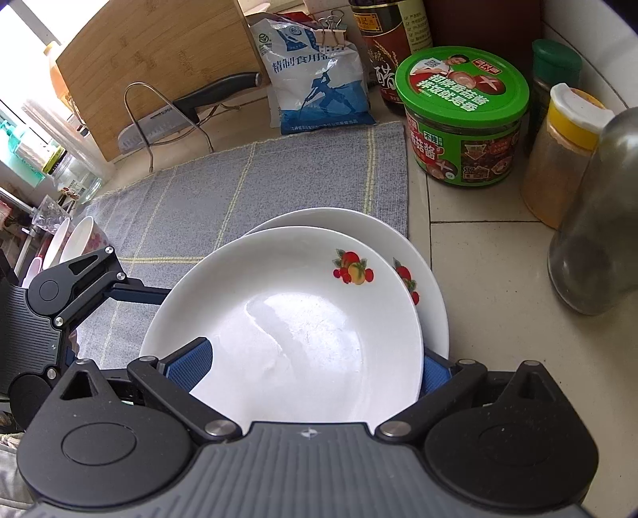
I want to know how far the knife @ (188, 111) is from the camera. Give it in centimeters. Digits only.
33.5
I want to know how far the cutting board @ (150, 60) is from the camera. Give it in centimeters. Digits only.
29.0
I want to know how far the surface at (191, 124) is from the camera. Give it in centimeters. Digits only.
36.9
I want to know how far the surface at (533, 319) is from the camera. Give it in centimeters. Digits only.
15.3
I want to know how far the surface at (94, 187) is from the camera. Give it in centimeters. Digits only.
54.2
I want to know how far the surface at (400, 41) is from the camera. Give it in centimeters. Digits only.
18.9
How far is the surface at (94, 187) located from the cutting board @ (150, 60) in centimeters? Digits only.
39.2
